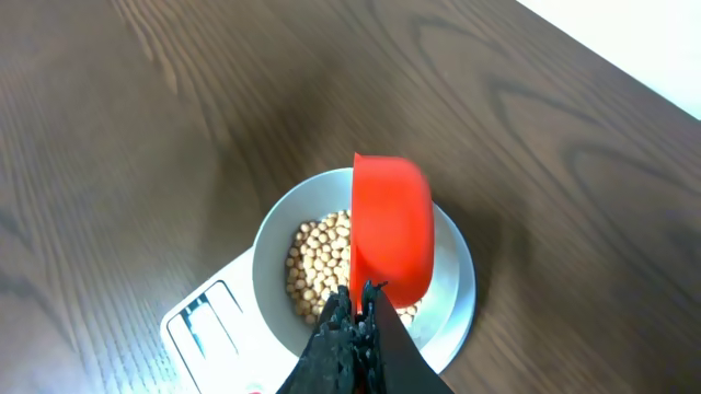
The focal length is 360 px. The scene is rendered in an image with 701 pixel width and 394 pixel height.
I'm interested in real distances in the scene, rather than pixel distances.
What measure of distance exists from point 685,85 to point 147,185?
48.7cm

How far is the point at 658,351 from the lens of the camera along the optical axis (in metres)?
0.248

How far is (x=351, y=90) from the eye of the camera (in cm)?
35.6

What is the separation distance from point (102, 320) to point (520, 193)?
362mm

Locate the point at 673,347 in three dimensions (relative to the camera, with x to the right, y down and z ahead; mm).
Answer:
(229, 107, 248)

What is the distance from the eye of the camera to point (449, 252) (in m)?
0.206

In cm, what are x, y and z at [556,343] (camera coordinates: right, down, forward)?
(15.2, 10.7, 25.5)

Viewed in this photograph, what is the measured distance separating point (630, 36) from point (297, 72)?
310 mm

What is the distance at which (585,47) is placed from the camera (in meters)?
0.353

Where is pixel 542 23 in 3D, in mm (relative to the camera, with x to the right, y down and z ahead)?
(206, -180, 370)

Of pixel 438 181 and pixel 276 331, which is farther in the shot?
pixel 438 181

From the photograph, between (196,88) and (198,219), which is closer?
(198,219)

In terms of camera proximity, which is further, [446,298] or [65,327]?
[65,327]

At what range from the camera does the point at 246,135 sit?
0.345 m

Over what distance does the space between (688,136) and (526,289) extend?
0.677ft

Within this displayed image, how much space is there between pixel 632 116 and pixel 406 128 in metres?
0.204

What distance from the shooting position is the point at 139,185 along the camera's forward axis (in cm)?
33.2

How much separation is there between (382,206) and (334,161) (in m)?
0.204

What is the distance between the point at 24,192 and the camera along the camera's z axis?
33.9 cm

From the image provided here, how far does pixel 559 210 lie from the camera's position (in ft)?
0.957

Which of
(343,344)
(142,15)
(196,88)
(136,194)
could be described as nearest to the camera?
(343,344)

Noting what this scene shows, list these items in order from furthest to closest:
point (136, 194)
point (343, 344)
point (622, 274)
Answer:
point (136, 194) > point (622, 274) > point (343, 344)

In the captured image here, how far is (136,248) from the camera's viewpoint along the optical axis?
308mm
